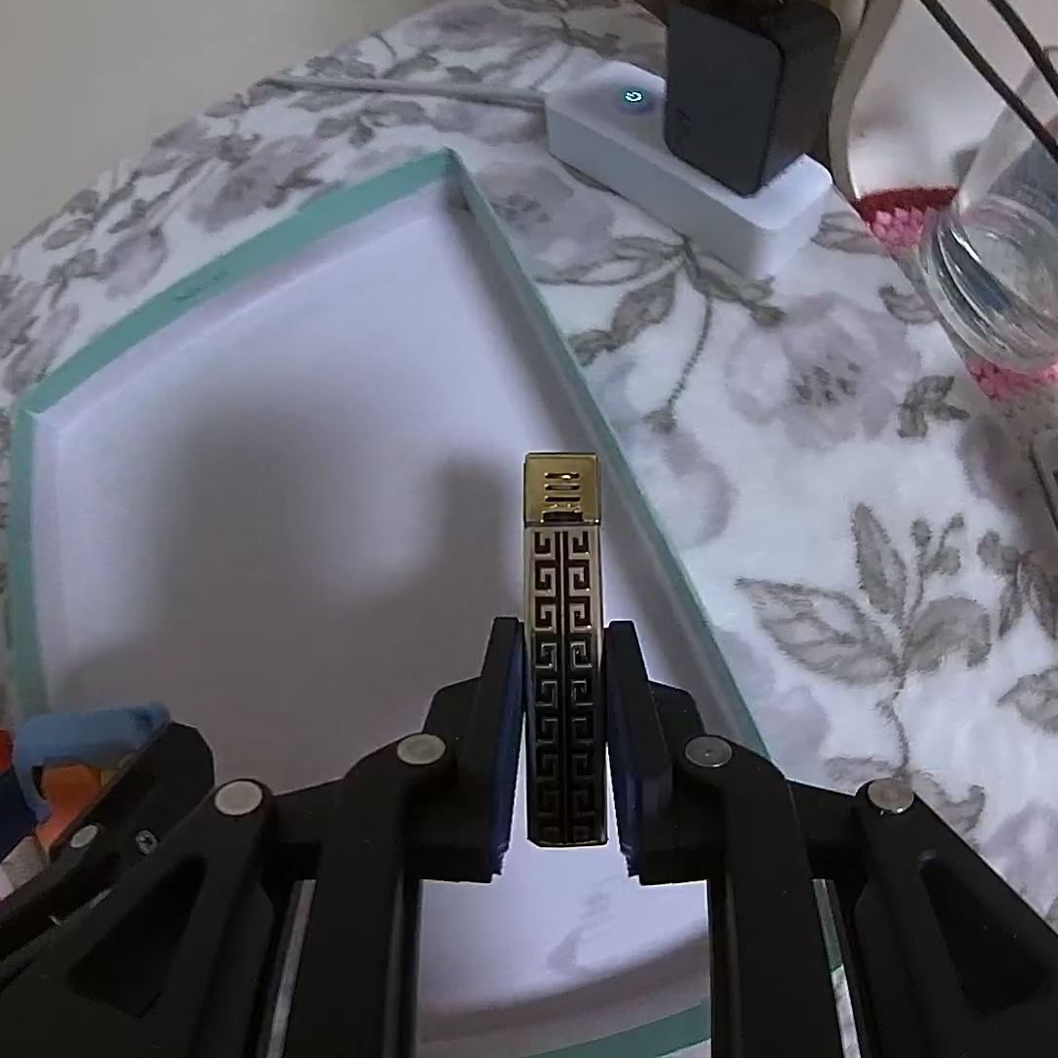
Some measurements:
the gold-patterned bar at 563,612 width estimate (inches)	0.5
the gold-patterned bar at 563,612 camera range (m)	0.112
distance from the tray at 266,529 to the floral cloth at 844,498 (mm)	186
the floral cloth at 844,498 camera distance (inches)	6.7
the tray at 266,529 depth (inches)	7.2
